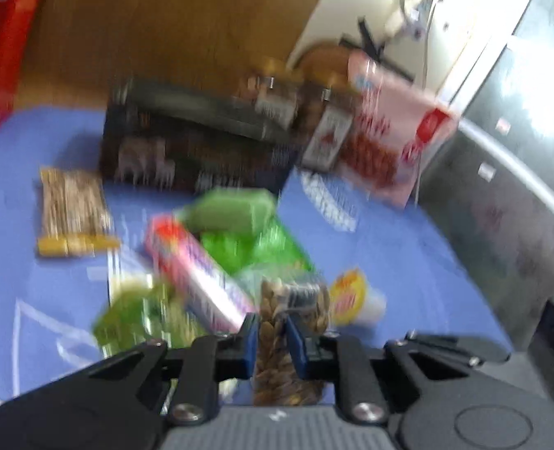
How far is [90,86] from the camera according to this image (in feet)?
1.237

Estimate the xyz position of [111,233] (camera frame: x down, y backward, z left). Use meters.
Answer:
(0.005, -0.217, 0.131)

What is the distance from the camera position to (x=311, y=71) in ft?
1.573

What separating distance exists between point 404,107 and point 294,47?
0.225m

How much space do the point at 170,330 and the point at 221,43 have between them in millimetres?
441

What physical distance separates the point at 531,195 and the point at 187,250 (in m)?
0.673

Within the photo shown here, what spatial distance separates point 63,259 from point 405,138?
548 mm

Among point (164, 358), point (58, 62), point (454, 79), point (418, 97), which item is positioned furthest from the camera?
point (454, 79)

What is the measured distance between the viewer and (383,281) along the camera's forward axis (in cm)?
34.3

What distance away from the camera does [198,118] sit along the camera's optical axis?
0.884 ft

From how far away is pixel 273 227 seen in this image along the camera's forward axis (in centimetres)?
27.0

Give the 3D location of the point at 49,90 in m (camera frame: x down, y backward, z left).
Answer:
(-0.218, -0.341, 0.349)

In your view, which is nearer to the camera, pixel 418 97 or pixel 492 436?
pixel 492 436

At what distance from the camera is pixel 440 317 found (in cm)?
34.3

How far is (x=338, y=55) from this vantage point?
0.498 m

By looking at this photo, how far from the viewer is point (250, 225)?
246mm

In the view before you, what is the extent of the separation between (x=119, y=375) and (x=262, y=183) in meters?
0.282

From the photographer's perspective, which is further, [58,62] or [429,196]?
[429,196]

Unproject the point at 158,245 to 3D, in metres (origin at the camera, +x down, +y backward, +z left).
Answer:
(0.014, -0.222, 0.091)

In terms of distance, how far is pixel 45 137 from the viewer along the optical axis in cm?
27.4

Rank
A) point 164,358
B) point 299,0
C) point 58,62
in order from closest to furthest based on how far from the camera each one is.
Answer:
point 164,358, point 58,62, point 299,0

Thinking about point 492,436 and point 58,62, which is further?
point 58,62

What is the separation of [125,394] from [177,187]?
267mm
